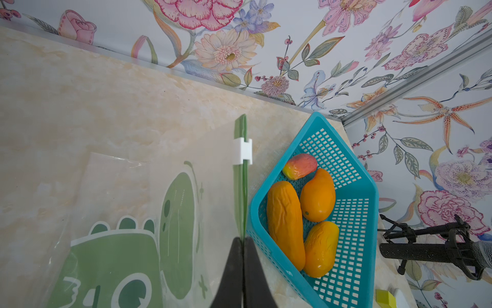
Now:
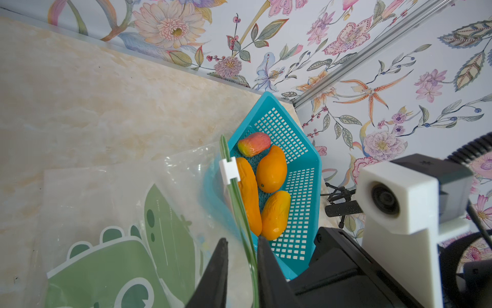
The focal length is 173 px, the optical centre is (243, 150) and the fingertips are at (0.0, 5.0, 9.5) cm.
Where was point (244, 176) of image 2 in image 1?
[288, 203]
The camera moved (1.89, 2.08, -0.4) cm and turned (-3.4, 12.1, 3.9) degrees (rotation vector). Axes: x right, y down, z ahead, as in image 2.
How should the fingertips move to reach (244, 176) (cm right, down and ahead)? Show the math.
In image 1: (288, 203)
Lens distortion: small, but non-square pixels can throw off triangulation
Depth by eye ≈ 34.7 cm
Right of the camera ≈ 0.1 cm
Down from the camera ≈ 5.0 cm
Offset = (right, down, depth) − fingertips = (0.1, 5.0, 34.7) − (0.0, 5.0, 9.5) = (0.1, 0.0, 25.2) cm
Between the fingers? no
